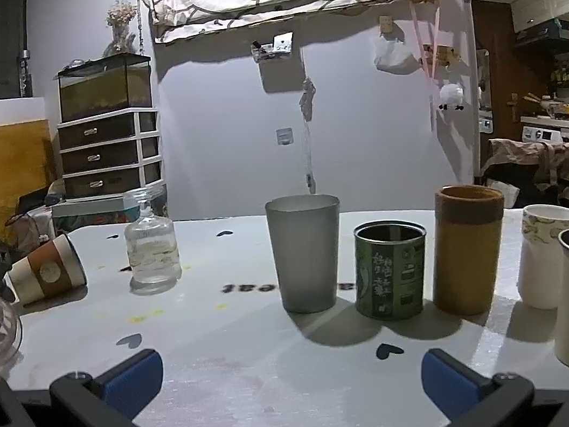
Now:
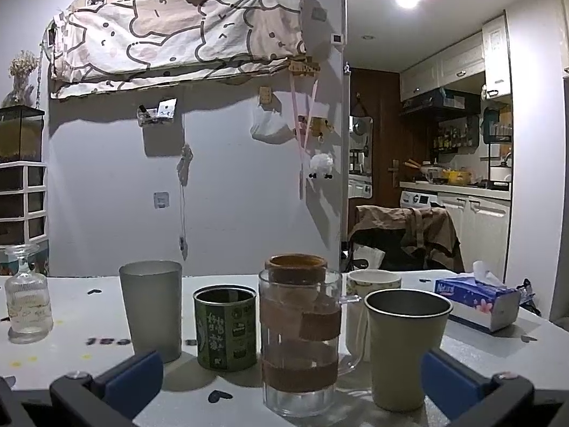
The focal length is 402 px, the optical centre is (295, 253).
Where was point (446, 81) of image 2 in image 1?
[560, 11]
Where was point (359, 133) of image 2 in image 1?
[476, 66]
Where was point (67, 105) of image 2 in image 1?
[173, 49]
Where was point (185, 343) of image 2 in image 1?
[339, 288]
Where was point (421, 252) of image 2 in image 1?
[554, 189]
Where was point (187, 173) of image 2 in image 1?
[311, 107]
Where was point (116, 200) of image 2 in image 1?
[236, 139]
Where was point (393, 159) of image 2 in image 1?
[511, 92]
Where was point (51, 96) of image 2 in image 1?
[155, 41]
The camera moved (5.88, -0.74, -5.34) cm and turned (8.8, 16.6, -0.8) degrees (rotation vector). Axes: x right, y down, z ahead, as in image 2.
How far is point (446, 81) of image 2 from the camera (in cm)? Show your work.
Same point in image 1: (560, 11)
Lens distortion: too large to triangulate
Estimated depth ~ 263.7 cm
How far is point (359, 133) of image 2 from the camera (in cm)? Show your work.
Same point in image 1: (476, 66)
Lens distortion: too large to triangulate
Estimated depth ~ 346.5 cm
